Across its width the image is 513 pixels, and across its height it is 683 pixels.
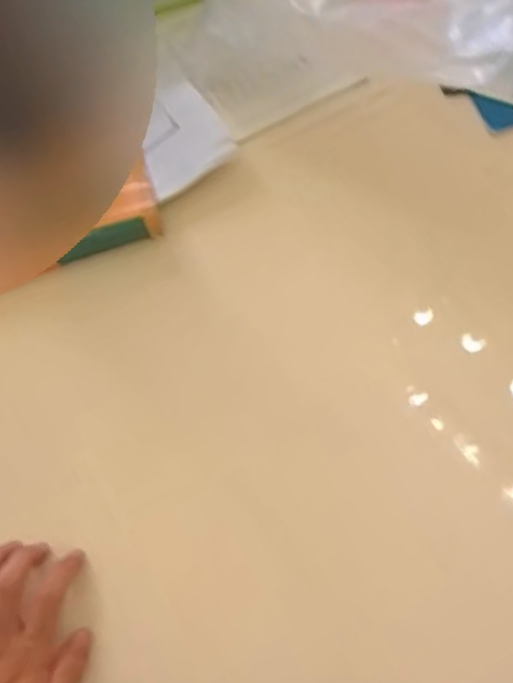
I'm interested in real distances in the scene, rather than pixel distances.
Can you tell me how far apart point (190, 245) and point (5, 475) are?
243 mm

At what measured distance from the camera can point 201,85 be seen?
0.64m

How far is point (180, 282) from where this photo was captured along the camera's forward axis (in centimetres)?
60.5

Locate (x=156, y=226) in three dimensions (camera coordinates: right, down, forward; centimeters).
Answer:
(-7.6, -9.1, 59.6)

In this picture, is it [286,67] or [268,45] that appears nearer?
[268,45]

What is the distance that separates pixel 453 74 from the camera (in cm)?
48.9

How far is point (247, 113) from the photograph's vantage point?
0.64 m

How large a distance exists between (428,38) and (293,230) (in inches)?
7.24

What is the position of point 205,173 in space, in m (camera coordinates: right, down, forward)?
(-0.039, -0.135, 0.602)

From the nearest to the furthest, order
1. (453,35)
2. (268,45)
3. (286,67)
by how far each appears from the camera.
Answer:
(453,35) < (268,45) < (286,67)

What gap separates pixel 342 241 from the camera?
0.61 m

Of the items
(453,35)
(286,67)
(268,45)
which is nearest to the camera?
(453,35)

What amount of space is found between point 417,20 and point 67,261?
12.60 inches

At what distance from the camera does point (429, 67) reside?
50.3 centimetres

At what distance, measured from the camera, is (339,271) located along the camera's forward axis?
2.014ft

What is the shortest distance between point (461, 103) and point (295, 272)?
0.20m

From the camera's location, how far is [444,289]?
2.004ft

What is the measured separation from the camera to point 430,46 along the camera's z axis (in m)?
0.50

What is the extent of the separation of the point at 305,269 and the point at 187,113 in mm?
162

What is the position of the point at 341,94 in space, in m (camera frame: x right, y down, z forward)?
(0.074, -0.214, 0.634)

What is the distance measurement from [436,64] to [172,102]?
0.754ft
